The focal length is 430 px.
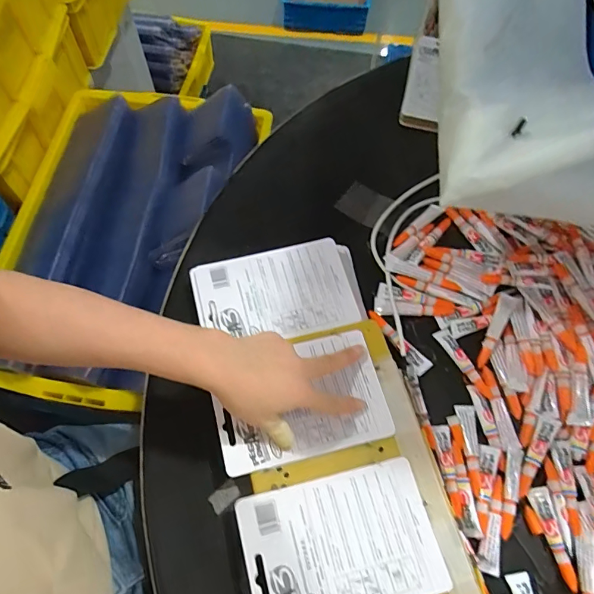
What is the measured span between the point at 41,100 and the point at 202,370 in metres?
0.62

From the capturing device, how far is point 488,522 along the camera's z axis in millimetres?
403

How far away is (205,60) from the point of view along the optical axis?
1340 millimetres

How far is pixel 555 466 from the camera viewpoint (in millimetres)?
428

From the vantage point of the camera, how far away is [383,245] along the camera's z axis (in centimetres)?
53.2

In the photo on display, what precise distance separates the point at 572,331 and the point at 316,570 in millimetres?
361

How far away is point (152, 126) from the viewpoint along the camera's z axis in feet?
2.41

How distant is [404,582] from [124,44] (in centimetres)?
117.1

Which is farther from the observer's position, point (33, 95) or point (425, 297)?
point (33, 95)

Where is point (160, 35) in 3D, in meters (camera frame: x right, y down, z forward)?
(-0.378, -0.717, 1.204)

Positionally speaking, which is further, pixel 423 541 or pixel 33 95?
pixel 33 95

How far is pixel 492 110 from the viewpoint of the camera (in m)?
0.39

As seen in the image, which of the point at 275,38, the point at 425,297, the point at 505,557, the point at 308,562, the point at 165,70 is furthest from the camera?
the point at 275,38

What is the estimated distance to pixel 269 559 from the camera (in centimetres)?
35.2

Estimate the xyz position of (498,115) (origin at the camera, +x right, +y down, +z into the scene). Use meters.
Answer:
(0.170, -0.153, 0.382)

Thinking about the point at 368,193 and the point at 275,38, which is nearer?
the point at 368,193

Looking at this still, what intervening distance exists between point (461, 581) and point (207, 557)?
22.5 centimetres

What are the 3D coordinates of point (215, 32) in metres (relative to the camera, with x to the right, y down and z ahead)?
(-0.304, -0.964, 1.613)

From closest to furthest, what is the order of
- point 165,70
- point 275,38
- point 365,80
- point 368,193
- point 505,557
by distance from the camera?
point 505,557 < point 368,193 < point 365,80 < point 165,70 < point 275,38

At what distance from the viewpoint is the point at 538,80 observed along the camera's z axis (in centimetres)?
38.5

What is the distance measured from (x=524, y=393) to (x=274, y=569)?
1.008ft

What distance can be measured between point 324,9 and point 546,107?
5.214ft

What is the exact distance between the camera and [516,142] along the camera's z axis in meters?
0.36
